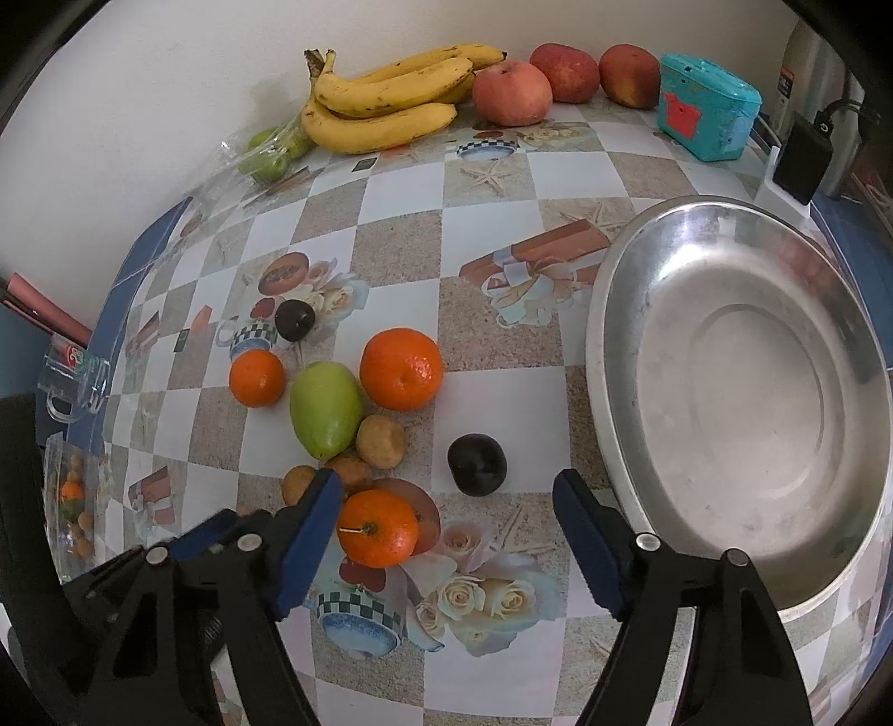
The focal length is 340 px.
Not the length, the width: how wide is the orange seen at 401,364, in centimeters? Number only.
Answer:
3.8
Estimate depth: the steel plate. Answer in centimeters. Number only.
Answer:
13.2
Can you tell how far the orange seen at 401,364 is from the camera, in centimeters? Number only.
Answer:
14.9
